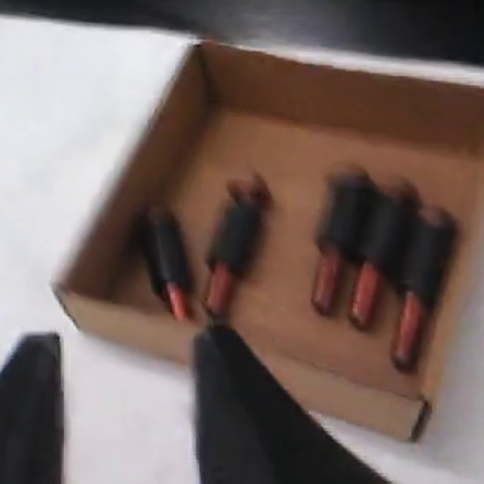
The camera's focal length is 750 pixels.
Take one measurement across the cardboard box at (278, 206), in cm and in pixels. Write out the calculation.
Physical span ≈ 17.7 cm
Opposite edges: (131, 156), (471, 272)
Span in the image = sqrt((471 - 131)^2 + (272 - 156)^2) = 359 px
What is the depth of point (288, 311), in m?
0.384
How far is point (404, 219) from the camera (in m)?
0.383
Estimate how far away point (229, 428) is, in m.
0.094
